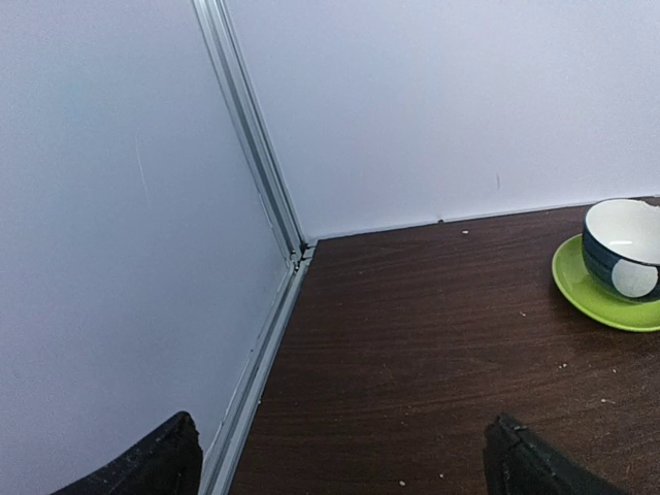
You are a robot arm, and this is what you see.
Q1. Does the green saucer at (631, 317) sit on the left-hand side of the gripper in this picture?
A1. no

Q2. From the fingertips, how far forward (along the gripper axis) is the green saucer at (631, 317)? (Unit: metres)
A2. Close to 0.12 metres.

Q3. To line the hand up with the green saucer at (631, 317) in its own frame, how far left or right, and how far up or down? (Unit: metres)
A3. It's 0.25 metres to the right and 0.05 metres down in the gripper's frame.

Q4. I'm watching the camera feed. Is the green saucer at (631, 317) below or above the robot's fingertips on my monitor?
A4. The green saucer at (631, 317) appears above the robot's fingertips in the photo.

